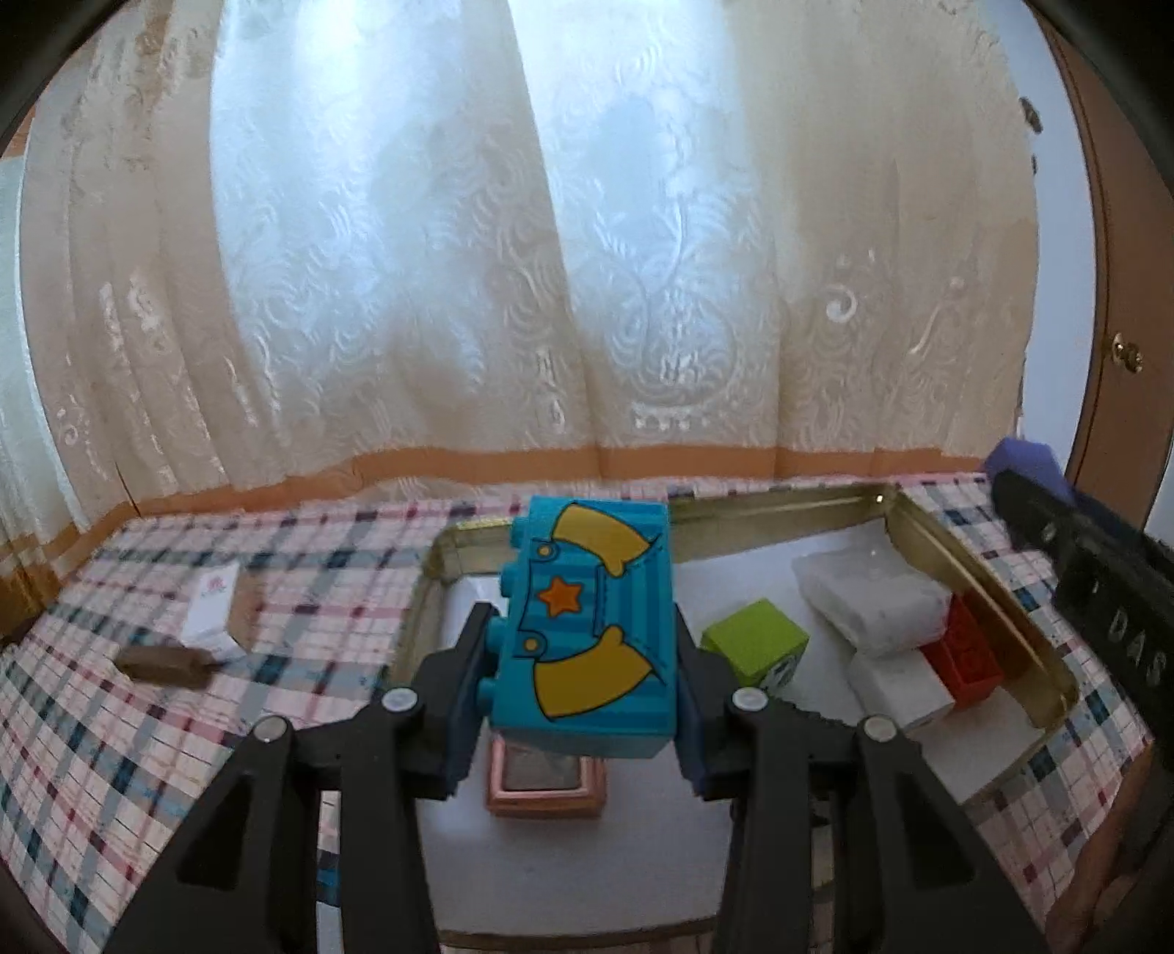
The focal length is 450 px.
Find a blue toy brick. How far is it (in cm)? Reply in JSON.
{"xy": [585, 643], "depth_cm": 9.4}
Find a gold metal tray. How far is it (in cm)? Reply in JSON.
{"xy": [719, 525], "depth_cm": 25.7}
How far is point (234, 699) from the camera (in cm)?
18.6
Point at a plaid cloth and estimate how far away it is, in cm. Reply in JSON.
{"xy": [332, 617], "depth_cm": 25.1}
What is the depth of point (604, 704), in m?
0.085
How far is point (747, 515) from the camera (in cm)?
25.6
